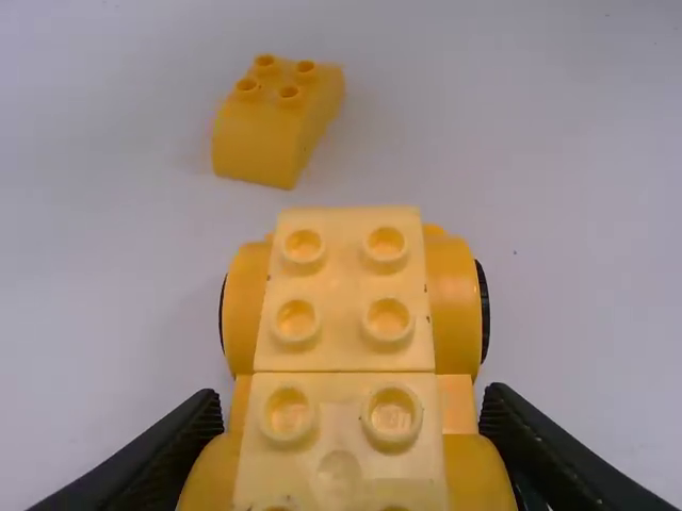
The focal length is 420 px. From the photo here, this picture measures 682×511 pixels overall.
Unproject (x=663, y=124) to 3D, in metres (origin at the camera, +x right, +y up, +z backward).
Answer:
(0.131, 0.057, -0.172)

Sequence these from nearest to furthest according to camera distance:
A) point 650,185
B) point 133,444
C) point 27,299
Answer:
point 133,444
point 27,299
point 650,185

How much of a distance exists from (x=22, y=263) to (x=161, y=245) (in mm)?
45

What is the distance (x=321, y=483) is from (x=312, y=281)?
35 mm

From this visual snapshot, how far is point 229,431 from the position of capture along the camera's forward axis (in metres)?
0.08

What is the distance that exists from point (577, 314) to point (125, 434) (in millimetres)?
129

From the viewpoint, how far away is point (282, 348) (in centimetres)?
7.4

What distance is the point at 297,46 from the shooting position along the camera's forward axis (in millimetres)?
210

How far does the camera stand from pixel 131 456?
6.3 centimetres

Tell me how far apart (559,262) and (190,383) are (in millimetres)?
117

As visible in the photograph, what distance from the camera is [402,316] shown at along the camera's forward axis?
3.00 inches

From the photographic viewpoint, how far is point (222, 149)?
0.15 meters

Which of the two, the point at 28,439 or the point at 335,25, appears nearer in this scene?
the point at 28,439

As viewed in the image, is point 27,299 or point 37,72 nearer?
point 27,299

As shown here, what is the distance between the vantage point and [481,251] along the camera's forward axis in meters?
0.14

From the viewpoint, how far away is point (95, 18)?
230mm

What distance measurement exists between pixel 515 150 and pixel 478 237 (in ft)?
0.16

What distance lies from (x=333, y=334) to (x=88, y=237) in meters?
0.11

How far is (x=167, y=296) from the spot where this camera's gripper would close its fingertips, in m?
0.07

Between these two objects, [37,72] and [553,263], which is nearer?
[553,263]

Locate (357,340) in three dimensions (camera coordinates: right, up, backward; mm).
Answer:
(1, -14, -74)

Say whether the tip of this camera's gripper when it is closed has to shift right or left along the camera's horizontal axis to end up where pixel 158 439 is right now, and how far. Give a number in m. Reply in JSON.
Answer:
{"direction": "left", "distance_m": 0.032}

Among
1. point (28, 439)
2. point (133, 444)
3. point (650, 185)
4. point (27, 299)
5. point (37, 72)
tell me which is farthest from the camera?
point (37, 72)

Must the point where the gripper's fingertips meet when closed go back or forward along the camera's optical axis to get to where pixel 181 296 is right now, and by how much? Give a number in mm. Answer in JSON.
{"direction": "forward", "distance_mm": 33}

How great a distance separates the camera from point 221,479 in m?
0.07

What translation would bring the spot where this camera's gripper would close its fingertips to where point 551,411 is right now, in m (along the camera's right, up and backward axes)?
(0.052, -0.005, -0.012)

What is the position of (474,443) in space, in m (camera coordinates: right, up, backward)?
(0.023, -0.033, -0.075)
